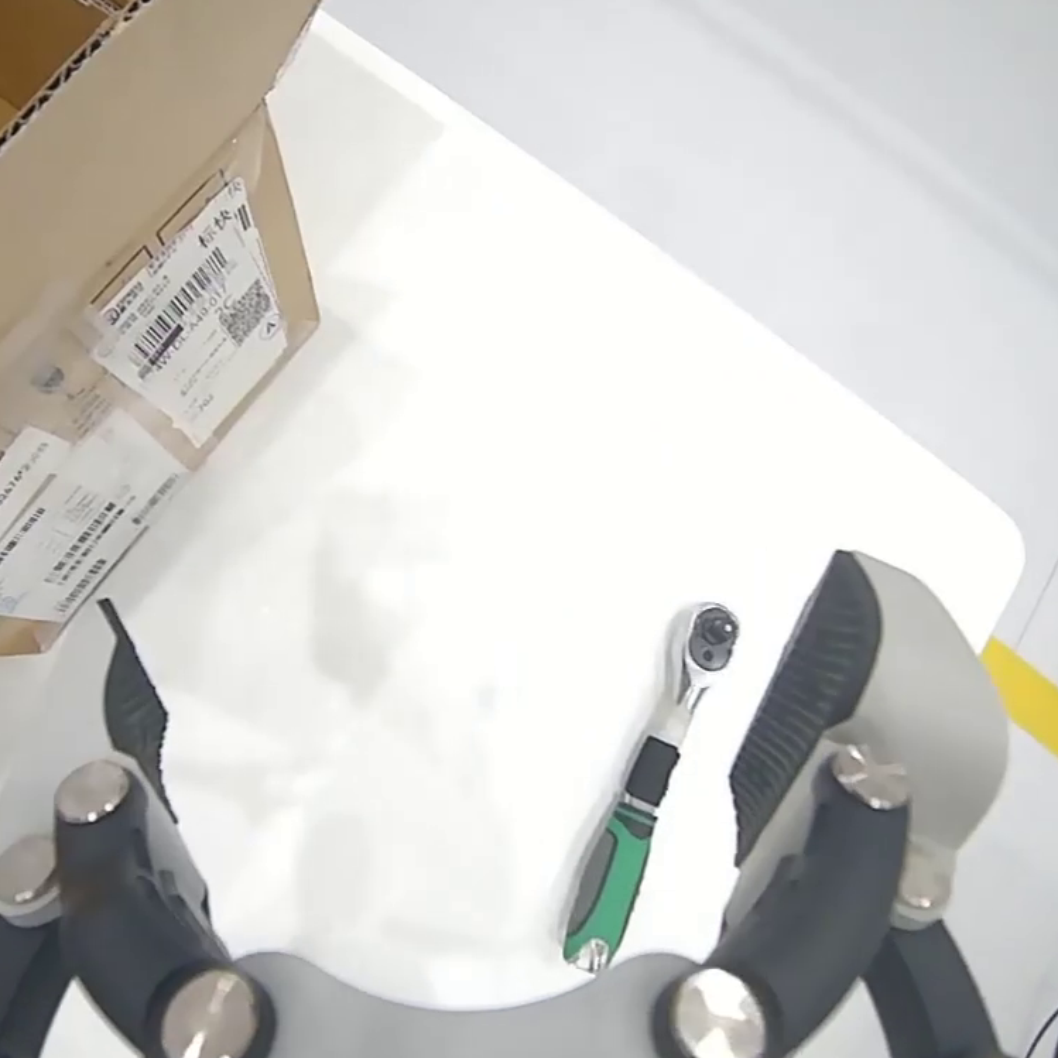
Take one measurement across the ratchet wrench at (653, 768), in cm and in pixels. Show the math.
Real size ≈ 19.0 cm
Edge pixels: (579, 967), (716, 603)
Size in the image = √((716 - 579)² + (967 - 603)²) = 389 px
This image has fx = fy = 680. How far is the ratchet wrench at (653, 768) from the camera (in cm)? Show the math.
Depth = focal length · real size / size in the image = 680 · 19.0 / 389 = 33.2 cm
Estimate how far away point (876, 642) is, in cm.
8.2
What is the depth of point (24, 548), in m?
0.273
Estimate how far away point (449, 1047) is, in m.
0.055
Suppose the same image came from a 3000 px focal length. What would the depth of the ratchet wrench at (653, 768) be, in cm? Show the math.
Depth = focal length · real size / size in the image = 3000 · 19.0 / 389 = 146.5 cm
